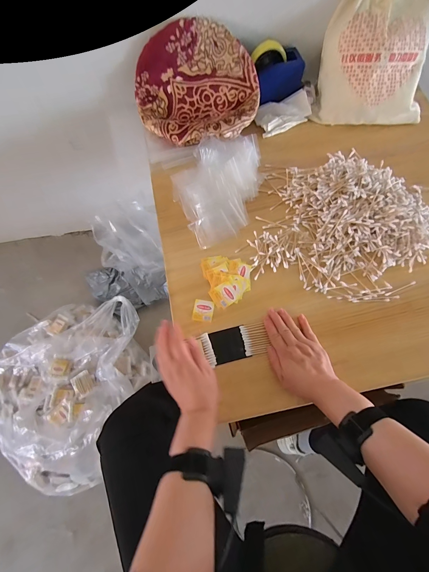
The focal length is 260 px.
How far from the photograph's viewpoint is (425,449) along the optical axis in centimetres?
31.7

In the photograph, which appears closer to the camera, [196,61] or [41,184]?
[196,61]

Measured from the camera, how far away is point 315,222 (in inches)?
23.21

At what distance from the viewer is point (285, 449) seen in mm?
846

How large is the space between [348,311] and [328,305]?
3.8 centimetres

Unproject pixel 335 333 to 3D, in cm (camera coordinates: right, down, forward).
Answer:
(24.3, 9.6, 53.2)

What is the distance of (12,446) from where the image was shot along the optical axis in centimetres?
80.8

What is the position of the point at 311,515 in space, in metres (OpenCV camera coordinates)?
(0.297, 0.698, 0.807)

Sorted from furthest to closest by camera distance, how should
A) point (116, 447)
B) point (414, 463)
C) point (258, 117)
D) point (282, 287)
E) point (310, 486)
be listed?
1. point (310, 486)
2. point (258, 117)
3. point (282, 287)
4. point (116, 447)
5. point (414, 463)

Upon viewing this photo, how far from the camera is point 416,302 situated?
1.765ft

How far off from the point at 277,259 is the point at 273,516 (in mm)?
797

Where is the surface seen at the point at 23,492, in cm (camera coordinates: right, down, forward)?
(-61.0, 66.2, 84.8)

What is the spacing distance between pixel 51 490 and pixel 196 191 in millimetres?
944

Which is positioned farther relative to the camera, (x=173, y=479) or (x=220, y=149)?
(x=220, y=149)

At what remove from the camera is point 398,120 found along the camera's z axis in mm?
661

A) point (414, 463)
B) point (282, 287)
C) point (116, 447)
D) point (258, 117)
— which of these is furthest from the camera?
point (258, 117)

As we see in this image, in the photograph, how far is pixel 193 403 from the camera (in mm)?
393

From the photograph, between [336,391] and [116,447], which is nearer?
[336,391]

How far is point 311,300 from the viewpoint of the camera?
1.776 feet

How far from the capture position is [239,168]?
607 mm

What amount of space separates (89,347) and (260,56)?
2.997 feet

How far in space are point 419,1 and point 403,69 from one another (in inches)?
5.24

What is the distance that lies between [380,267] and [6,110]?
4.633 feet
